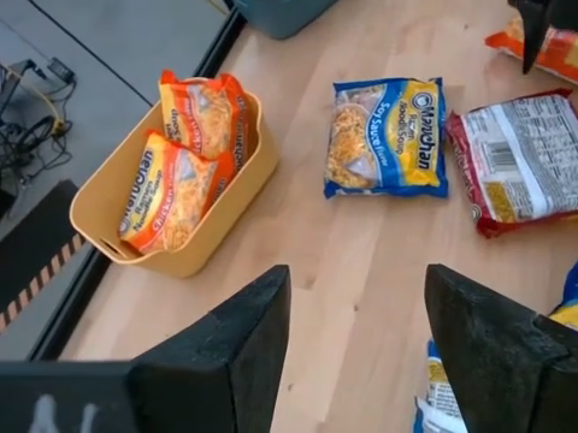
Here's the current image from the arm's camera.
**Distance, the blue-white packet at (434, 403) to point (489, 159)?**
19.2cm

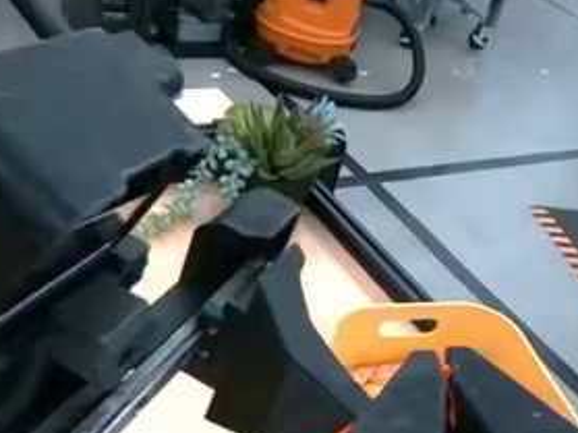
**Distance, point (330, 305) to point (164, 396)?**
16.5cm

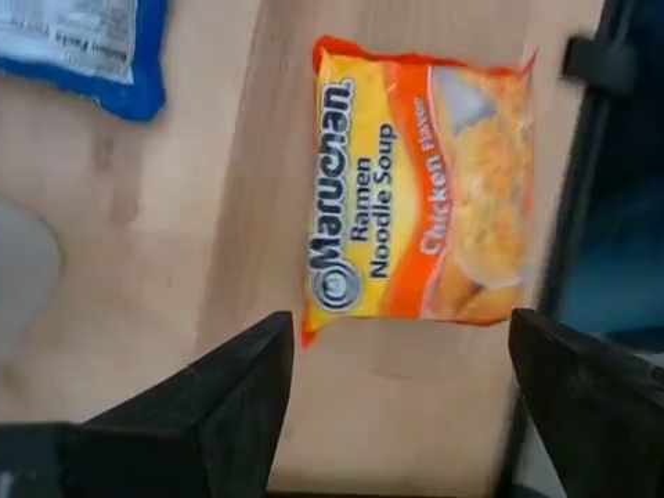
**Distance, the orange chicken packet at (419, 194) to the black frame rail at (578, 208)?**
12.4cm

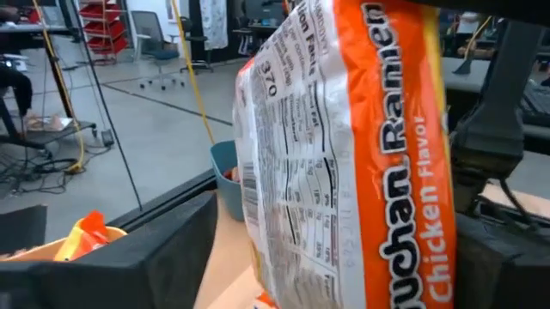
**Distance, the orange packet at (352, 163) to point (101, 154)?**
285.4cm

